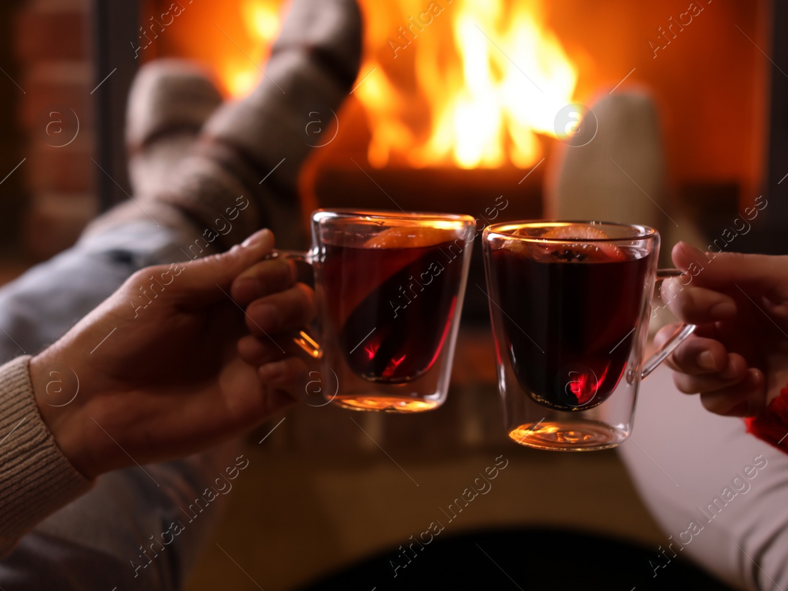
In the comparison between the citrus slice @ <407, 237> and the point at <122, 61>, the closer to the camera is the citrus slice @ <407, 237>.
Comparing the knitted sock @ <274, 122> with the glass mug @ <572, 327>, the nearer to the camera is the glass mug.
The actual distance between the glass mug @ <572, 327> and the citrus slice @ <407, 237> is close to 8.7 centimetres.
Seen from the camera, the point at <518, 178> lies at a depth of 115.4 centimetres.
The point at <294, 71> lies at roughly 115.6 centimetres from the camera.
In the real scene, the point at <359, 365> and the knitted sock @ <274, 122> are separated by 51.9 centimetres, point to point.
